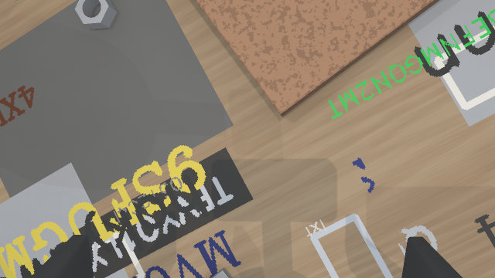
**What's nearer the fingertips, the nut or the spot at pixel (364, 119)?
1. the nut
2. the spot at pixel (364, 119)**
2

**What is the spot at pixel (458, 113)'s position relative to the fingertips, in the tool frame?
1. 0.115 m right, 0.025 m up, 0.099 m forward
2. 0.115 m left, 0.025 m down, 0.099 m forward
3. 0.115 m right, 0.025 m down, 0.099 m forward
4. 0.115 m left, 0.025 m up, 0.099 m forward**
1

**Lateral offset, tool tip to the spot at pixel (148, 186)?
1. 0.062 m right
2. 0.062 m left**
2

